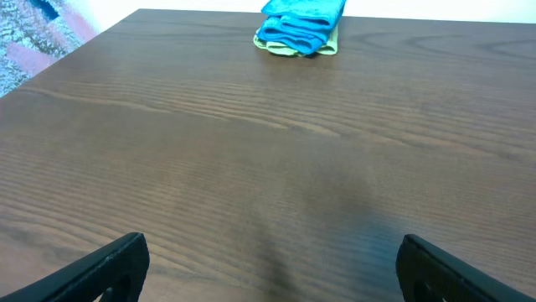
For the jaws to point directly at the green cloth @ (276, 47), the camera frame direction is up.
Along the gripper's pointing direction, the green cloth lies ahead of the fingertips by 39.5 cm.
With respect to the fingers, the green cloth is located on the right.
